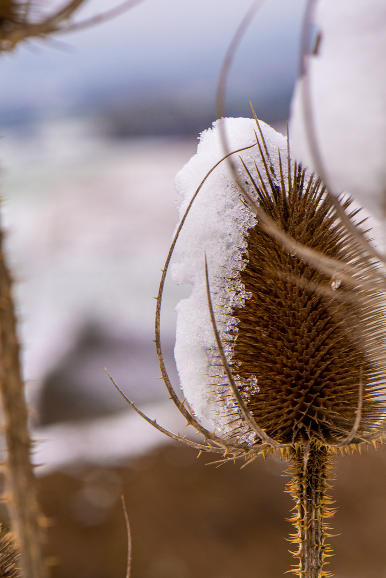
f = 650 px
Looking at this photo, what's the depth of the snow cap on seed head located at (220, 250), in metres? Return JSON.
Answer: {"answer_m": 0.125}
